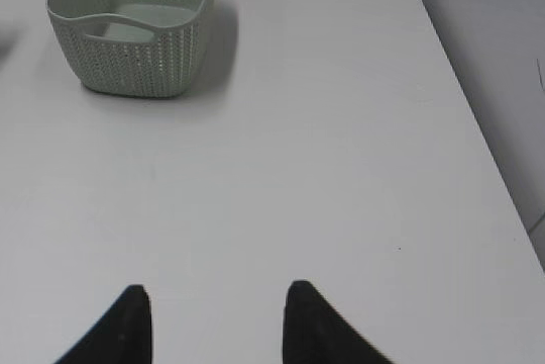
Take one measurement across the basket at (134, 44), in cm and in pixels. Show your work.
Actual size ≈ 13.8 cm
Edges: (61, 45), (206, 45)
Size in the image = 206 - 61 = 145 px
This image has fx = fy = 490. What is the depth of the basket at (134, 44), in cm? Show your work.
Depth = focal length · actual size / size in the image = 490 · 13.8 / 145 = 46.6 cm
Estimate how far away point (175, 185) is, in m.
0.441
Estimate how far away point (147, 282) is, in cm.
38.1
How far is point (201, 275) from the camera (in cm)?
38.6
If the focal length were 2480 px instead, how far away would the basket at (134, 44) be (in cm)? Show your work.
Depth = focal length · actual size / size in the image = 2480 · 13.8 / 145 = 236.0 cm
